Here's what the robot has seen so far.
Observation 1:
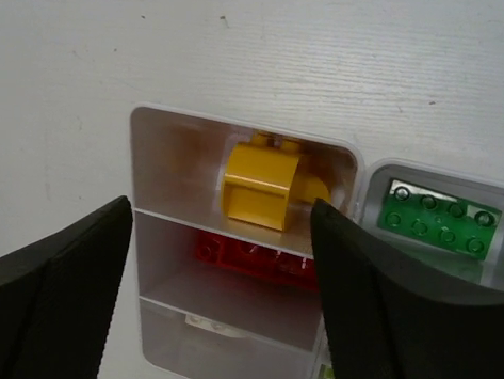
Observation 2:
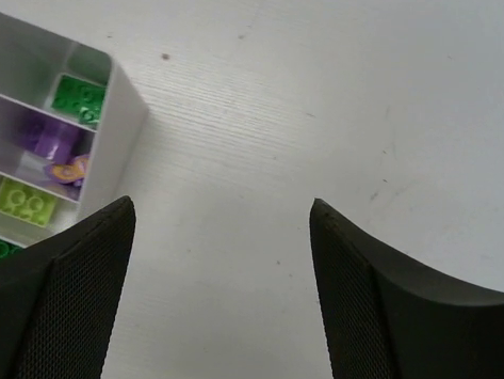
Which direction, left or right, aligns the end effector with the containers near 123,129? Left.
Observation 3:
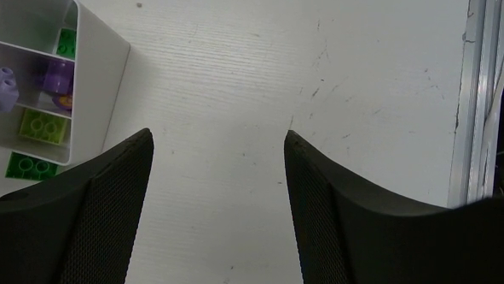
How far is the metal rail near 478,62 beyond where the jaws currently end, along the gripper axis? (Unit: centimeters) About 20.5 cm.
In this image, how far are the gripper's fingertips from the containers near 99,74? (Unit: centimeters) About 22.4 cm.
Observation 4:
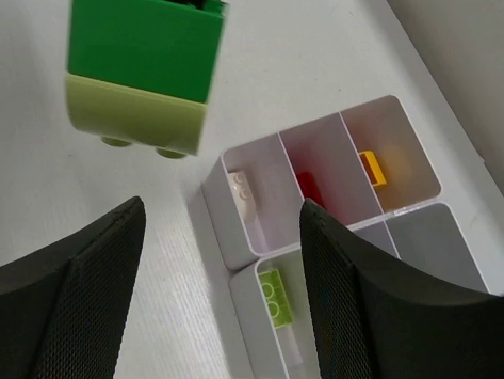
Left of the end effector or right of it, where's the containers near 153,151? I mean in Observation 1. Left.
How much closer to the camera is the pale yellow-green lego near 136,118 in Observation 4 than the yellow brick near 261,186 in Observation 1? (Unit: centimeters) 9.4 cm.
